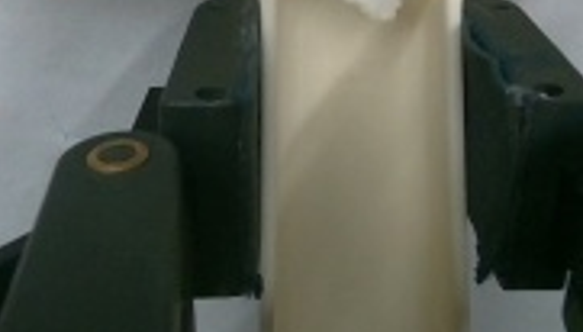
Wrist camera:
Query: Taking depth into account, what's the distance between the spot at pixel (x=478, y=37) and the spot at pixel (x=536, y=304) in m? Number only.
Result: 0.049
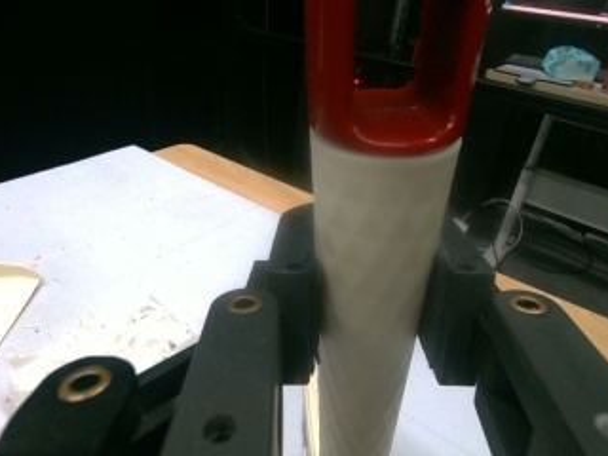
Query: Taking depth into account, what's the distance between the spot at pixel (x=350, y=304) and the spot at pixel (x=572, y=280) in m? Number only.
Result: 1.813
